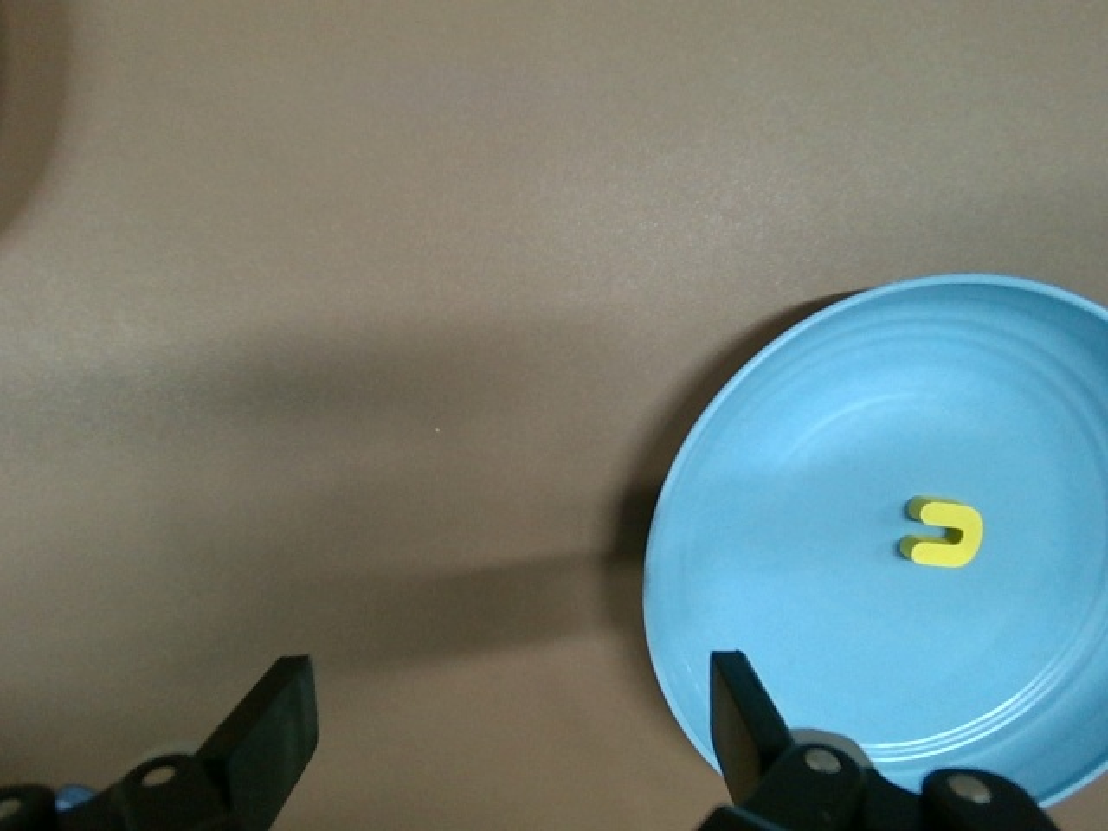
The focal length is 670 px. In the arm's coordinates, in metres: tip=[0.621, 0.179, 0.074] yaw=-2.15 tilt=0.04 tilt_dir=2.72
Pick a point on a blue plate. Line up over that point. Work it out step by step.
Blue plate: at (959, 385)
Going straight down, the gripper lands at: (524, 551)
Offset right in the picture: about 0.152 m
Offset up in the picture: about 0.059 m
Picture right, in the arm's axes = (cos(yaw), sin(yaw)) = (cos(-2.15), sin(-2.15)) = (-0.547, -0.837)
Picture up, in the arm's axes = (-sin(yaw), cos(yaw)) = (0.837, -0.547)
Move = offset right * picture right + offset up * picture up = 0.152 * (-0.547, -0.837) + 0.059 * (0.837, -0.547) = (-0.034, -0.159) m
Goal = tip + move = (0.621, 0.179) + (-0.034, -0.159) = (0.587, 0.020) m
Distance to move = sqrt((-0.034)^2 + (-0.159)^2) = 0.163 m
Lined up before moving (within 0.02 m)? 0.163 >= 0.02, so no
